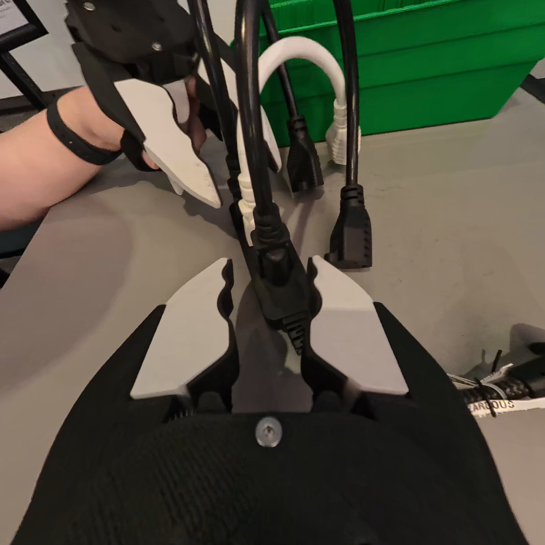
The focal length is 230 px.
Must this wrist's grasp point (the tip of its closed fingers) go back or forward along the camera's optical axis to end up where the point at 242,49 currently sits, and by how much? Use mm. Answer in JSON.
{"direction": "back", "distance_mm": 61}

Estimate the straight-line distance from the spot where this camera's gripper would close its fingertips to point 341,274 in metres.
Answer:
0.049

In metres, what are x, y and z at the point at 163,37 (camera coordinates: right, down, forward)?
(-0.071, -0.155, 0.150)

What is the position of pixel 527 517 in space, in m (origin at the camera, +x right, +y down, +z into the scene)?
(0.119, 0.115, 0.107)

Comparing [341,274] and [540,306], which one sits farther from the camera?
[540,306]

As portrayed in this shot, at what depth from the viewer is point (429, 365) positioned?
0.225ft

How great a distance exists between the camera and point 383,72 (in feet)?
0.683

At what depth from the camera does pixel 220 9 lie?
186.7 cm

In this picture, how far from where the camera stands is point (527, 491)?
0.364 ft

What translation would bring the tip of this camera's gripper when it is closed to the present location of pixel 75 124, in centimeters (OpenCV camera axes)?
(-18.9, -13.8, 7.6)

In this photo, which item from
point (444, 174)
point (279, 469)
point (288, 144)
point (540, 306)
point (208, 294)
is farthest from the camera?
point (288, 144)

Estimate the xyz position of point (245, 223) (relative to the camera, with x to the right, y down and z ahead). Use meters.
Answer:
(-0.018, -0.033, 0.152)

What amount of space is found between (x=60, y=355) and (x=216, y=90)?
0.719ft

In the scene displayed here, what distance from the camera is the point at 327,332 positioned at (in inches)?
3.15

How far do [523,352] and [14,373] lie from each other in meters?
0.356

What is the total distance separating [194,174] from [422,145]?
24.4cm

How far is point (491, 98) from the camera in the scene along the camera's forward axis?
232 mm

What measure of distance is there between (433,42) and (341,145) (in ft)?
0.361

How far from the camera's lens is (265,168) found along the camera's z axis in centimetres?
10.5

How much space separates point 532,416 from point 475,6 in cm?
28.2

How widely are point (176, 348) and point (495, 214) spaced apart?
10.13 inches

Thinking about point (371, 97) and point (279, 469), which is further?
point (371, 97)

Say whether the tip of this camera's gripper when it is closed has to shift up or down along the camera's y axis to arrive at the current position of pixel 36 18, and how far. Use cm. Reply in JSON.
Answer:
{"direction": "up", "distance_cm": 58.0}

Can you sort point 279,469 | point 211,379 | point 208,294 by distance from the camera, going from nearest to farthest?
1. point 279,469
2. point 211,379
3. point 208,294

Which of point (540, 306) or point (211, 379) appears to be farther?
point (540, 306)

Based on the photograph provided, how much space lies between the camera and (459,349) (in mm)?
146

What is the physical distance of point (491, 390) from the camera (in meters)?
0.115
